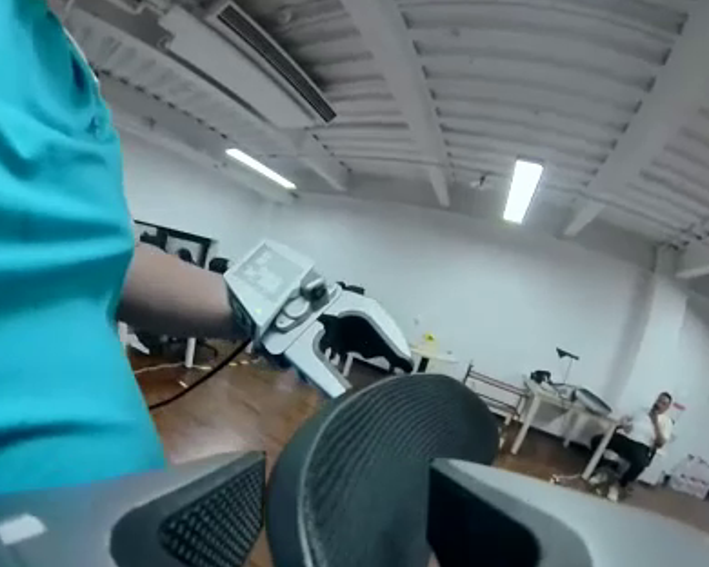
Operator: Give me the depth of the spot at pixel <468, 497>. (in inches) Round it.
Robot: 3 in.
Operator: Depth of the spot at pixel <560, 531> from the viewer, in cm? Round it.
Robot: 4 cm.
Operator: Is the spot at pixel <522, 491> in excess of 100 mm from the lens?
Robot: Nope.
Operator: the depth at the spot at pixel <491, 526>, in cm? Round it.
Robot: 6 cm.
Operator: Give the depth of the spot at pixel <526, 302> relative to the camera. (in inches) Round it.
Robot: 137 in.
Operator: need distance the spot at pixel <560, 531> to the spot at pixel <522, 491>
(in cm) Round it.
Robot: 2 cm.
